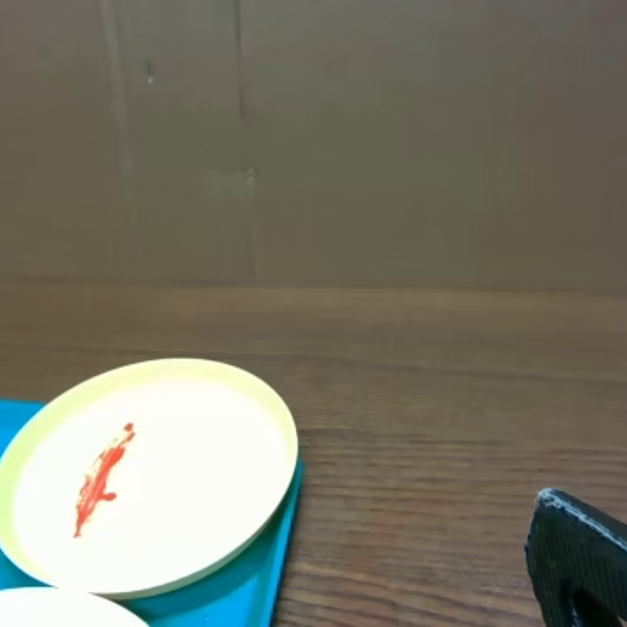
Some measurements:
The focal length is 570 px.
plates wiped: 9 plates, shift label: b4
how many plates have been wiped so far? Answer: 9 plates
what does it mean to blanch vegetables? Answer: boil briefly, then cool in ice water
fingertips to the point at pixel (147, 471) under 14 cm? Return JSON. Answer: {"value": false}
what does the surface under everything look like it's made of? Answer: wood, or something wood-look
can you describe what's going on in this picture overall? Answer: a pale round plate with a red smear on it sits on a blue tray at the left, with part of another pale round item below it. the tray is on a brown wood-grain surface with a plain brownish panel behind it. a dark gripper part pokes in at the lower right.
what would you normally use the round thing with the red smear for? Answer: serving food
